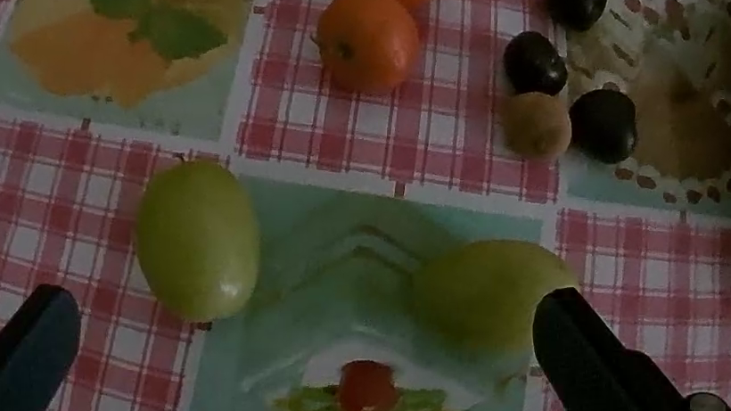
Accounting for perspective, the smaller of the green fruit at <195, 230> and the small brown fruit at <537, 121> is the small brown fruit.
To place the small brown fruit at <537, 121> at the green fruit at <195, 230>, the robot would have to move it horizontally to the left in the image.
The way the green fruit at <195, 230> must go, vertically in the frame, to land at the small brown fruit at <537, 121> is up.
